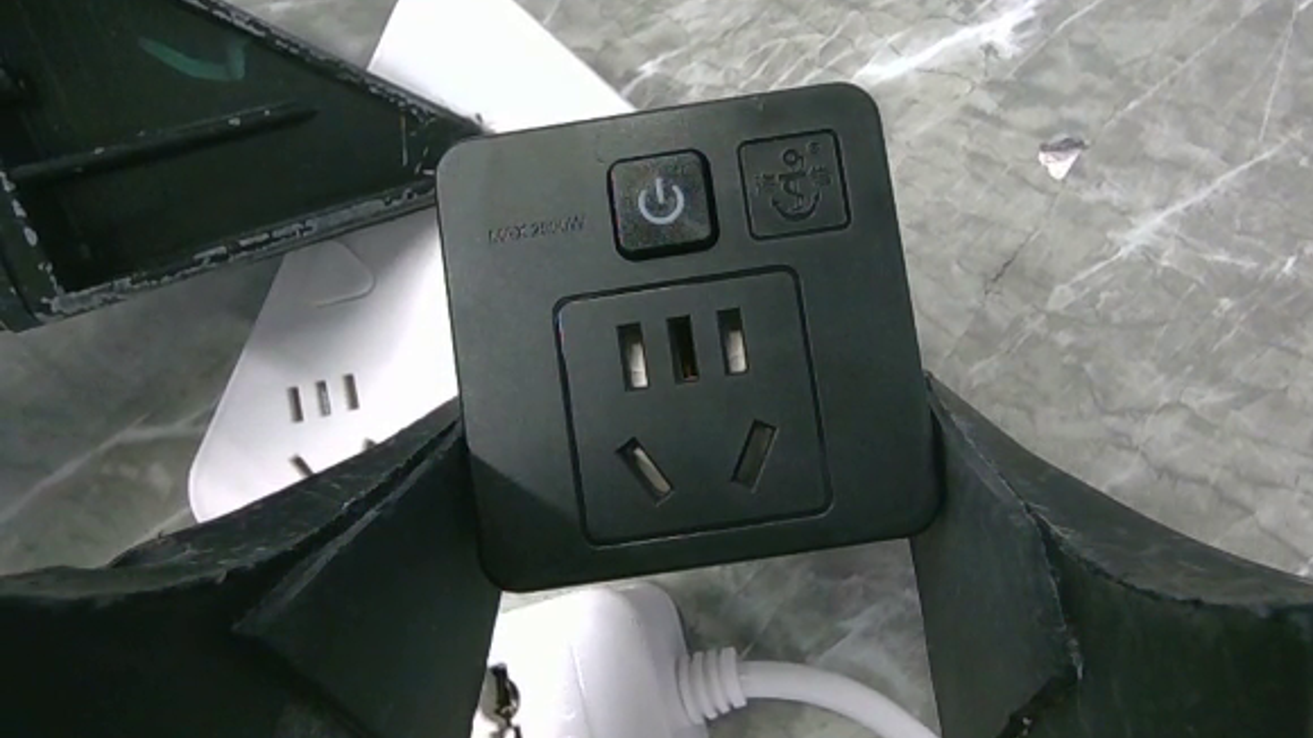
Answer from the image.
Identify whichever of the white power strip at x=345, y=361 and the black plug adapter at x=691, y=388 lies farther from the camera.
white power strip
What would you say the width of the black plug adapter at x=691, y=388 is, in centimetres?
5.8
